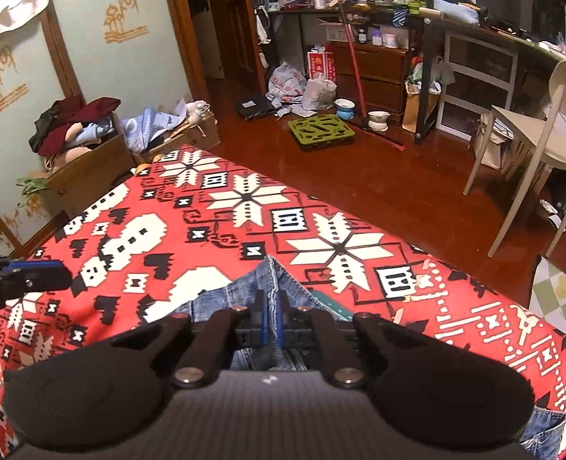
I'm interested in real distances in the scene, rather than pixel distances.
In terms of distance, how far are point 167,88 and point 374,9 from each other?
4.222 ft

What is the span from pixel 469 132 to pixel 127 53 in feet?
6.640

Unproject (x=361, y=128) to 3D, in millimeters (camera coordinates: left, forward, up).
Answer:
(-456, 1457, 586)

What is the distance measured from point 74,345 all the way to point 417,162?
1410mm

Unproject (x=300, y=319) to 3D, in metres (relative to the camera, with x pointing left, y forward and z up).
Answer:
(-0.007, 0.098, -0.033)

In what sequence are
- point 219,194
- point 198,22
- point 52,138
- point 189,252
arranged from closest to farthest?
1. point 189,252
2. point 219,194
3. point 52,138
4. point 198,22

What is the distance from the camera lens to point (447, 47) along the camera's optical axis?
107.4 centimetres

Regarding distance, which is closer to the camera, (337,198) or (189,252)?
(189,252)

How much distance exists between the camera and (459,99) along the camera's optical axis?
4.002 feet

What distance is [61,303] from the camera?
0.745 feet

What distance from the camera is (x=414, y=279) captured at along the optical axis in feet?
0.728

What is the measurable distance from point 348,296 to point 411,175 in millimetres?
1105

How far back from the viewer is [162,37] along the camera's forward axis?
117.5 cm

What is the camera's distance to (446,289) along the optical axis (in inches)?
8.20

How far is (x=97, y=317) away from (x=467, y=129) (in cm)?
182.9

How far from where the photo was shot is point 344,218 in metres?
0.281

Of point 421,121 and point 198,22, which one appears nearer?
point 421,121

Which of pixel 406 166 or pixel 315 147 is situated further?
pixel 315 147

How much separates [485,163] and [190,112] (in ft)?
5.247

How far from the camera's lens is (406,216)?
96.8cm

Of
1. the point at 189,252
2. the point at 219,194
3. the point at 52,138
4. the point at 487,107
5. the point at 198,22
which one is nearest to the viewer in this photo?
the point at 189,252

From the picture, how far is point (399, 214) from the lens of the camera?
979mm

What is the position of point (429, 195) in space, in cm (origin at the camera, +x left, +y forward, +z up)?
(-62.8, 103.8, 14.8)
